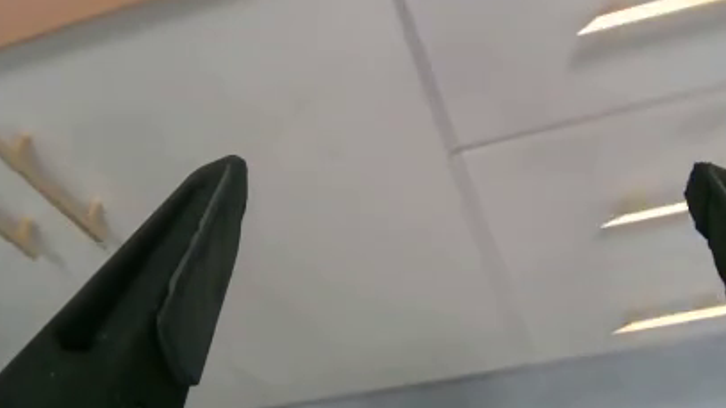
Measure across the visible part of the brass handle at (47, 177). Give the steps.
Real size ≈ 11.5 cm
Edge pixels: (11, 144), (107, 232)
Size in the image = √((107 - 11)² + (232 - 144)²) = 130 px
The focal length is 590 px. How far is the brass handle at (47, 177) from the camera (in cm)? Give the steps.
Depth = focal length × real size / size in the image = 590 × 11.5 / 130 = 52.2 cm
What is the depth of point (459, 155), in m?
0.503
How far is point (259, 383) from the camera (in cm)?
78.1
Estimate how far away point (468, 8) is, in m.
0.411
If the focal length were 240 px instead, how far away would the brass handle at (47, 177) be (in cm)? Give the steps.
Depth = focal length × real size / size in the image = 240 × 11.5 / 130 = 21.2 cm
